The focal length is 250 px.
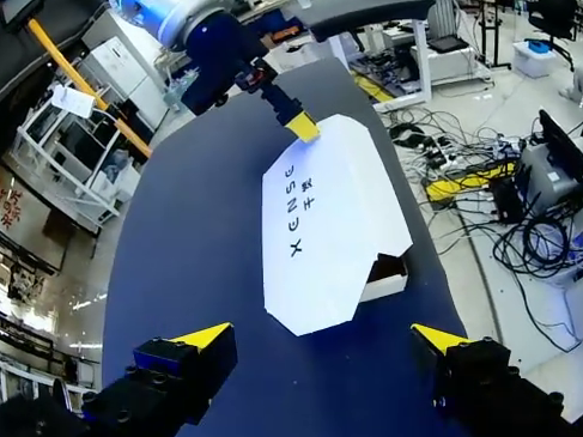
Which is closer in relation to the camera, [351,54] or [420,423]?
[420,423]

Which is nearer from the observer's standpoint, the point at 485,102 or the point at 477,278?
the point at 477,278

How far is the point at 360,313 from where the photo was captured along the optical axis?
240 millimetres

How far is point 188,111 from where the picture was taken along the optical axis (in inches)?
126.53

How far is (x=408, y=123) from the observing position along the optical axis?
1.348 meters

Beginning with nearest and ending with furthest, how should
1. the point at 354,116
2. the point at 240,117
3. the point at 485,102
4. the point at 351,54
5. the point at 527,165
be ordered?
the point at 354,116
the point at 240,117
the point at 527,165
the point at 485,102
the point at 351,54

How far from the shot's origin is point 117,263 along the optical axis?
523 millimetres

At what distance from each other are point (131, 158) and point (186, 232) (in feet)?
10.801

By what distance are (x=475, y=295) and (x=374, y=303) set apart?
0.813 metres

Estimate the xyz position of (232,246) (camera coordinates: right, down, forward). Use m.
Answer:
(-0.087, 0.039, 0.366)

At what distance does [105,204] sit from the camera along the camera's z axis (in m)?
2.463

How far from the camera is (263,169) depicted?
0.426 m

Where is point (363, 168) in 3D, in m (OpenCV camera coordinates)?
(0.064, -0.046, 0.219)

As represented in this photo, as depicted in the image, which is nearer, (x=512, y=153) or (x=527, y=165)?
(x=527, y=165)

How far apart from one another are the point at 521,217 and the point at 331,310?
1027 mm

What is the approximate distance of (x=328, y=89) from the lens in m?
0.493

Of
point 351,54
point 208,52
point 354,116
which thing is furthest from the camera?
point 351,54

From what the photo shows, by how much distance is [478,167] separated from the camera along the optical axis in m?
0.995

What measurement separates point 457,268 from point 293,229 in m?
0.884

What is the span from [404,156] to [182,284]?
1.239 metres

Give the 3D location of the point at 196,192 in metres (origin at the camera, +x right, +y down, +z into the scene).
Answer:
(-0.193, -0.055, 0.489)

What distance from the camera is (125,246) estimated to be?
54.5 cm

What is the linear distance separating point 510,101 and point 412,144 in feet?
3.153
